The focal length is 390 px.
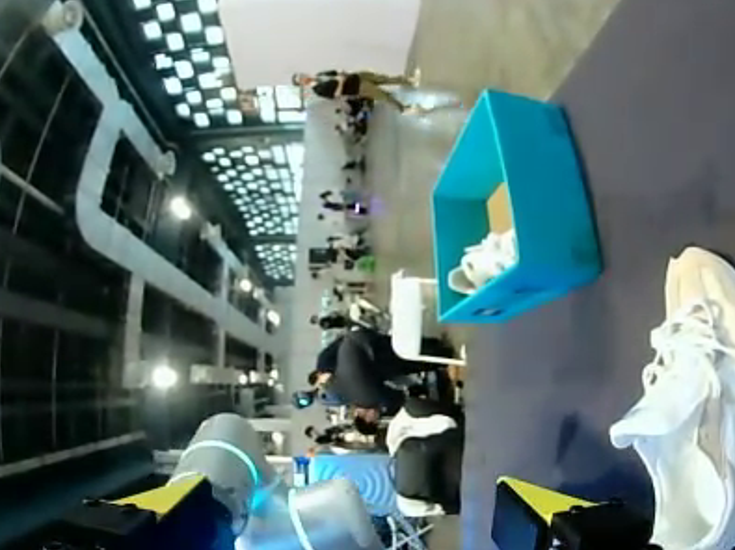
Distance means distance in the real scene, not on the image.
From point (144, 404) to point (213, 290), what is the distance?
8.963ft

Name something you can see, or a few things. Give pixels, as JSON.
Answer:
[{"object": "shoe", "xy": [702, 396]}]

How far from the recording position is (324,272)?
7.398 m

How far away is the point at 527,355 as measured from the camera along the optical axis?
26.58 inches

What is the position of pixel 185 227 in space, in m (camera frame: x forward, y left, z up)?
(7.538, 3.767, 1.103)

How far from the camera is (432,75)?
420.2 centimetres

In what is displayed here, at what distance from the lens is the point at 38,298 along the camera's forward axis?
3.709 m

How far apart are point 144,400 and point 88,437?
1.700m

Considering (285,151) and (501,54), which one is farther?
(285,151)

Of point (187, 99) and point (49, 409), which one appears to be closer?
point (49, 409)

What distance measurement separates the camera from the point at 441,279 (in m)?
0.828

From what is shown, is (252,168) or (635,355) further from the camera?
(252,168)

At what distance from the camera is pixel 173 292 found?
707.5cm

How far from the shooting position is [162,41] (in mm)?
4824

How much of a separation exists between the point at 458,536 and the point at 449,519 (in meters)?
0.223

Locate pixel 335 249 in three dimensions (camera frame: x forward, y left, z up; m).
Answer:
(7.364, 0.590, 0.479)

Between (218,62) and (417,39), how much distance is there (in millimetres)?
3187

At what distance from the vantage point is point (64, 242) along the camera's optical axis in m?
4.235
